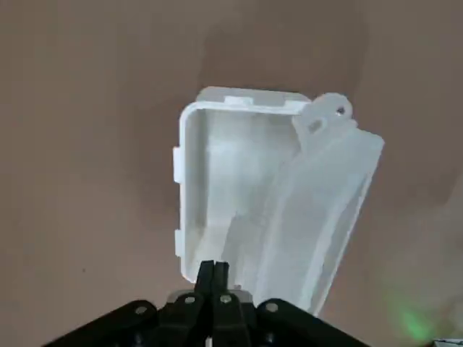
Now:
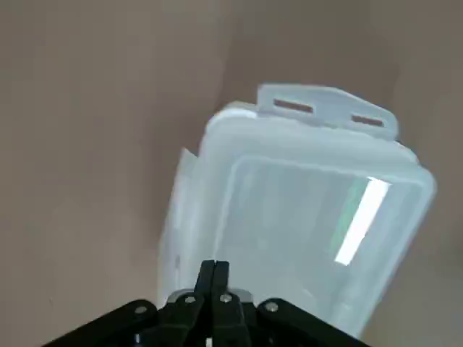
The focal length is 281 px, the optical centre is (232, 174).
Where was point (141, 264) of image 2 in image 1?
[151, 232]
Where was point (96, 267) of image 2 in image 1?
[115, 239]
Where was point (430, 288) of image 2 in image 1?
[397, 222]
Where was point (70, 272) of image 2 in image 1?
[94, 245]
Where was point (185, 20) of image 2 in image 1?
[152, 22]
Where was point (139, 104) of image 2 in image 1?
[126, 99]
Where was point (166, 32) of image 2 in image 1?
[138, 35]
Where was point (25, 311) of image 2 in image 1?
[65, 280]
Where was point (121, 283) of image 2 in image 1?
[137, 249]
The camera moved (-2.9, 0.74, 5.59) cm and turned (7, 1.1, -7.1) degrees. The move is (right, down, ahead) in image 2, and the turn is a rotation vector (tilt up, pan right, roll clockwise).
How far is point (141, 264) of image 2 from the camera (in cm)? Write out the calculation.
In image 1: (151, 232)
Lens distortion: small
Corrected for the turn = (151, 232) rotated by (-7, -1.1, 7.1) degrees = (133, 258)
Parallax in x = 133 - 141 = -8 px, too small to triangulate
Estimated depth ≈ 35.6 cm
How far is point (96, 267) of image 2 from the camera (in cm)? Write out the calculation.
In image 1: (115, 239)
Lens distortion: small
Corrected for the turn = (115, 239) rotated by (-7, -1.1, 7.1) degrees = (95, 261)
Parallax in y = 261 - 267 = -6 px, too small to triangulate
Estimated depth ≈ 35.8 cm
